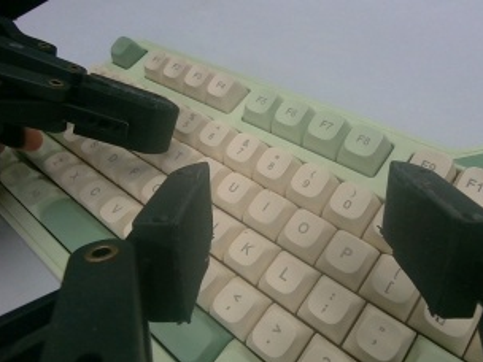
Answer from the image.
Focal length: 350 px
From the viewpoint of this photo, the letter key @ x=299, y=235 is 0.135 m away.
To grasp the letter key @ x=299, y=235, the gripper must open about 0.016 m.
